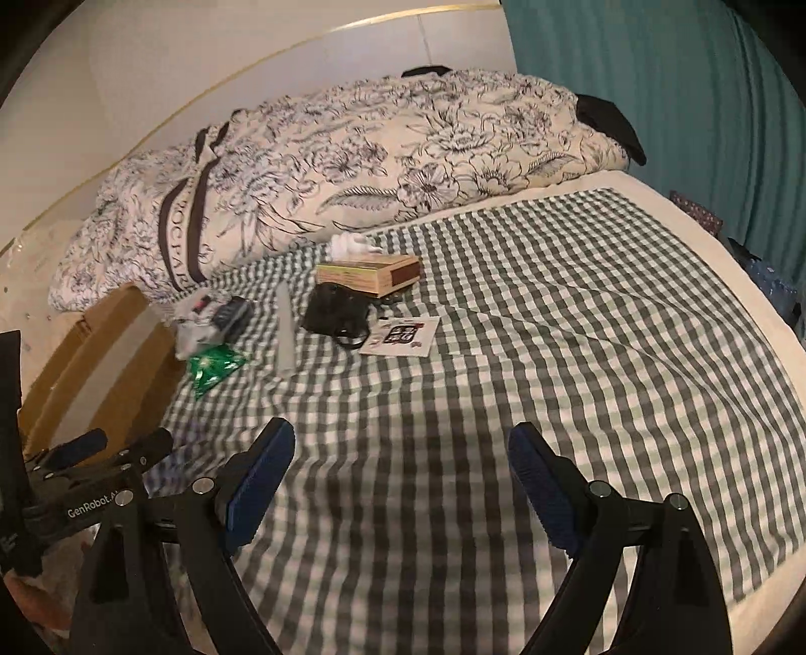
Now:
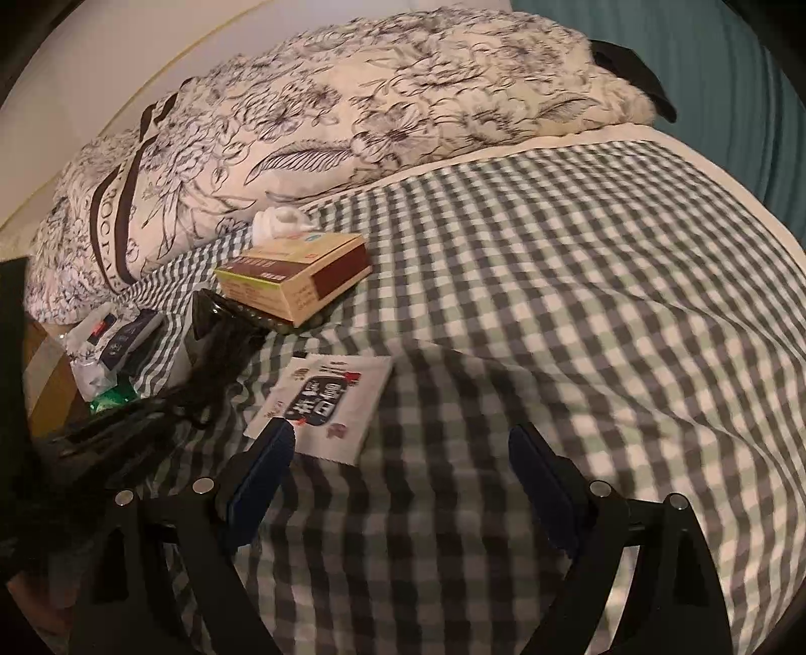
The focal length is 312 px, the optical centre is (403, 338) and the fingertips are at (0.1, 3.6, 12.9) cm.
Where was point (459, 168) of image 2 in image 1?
[471, 214]
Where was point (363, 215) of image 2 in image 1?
[408, 243]
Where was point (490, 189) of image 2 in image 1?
[492, 229]
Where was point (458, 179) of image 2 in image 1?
[470, 222]
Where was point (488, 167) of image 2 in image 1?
[491, 213]
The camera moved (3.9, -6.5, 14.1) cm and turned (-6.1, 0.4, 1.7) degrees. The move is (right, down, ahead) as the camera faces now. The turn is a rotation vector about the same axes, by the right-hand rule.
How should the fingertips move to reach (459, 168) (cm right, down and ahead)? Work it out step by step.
Match in image 1: (471, 214)
Lens distortion: too large to triangulate
Estimated depth: about 28.2 cm
Right of the camera: about 5.8 cm
Down from the camera: about -17.4 cm
From the fingertips = (right, down, depth) - fingertips = (5.8, -17.4, 28.2) - (0.1, 3.6, 12.9) = (5.7, -21.0, 15.3) cm
Between the fingers? no
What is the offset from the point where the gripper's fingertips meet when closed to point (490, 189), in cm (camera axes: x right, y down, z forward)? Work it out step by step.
Match in image 1: (492, 229)
Lens distortion: too large to triangulate
Estimated depth: about 24.5 cm
Right of the camera: about 7.7 cm
Down from the camera: about -13.1 cm
From the fingertips = (right, down, depth) - fingertips = (7.7, -13.1, 24.5) - (0.1, 3.6, 12.9) = (7.6, -16.7, 11.6) cm
Between the fingers? no
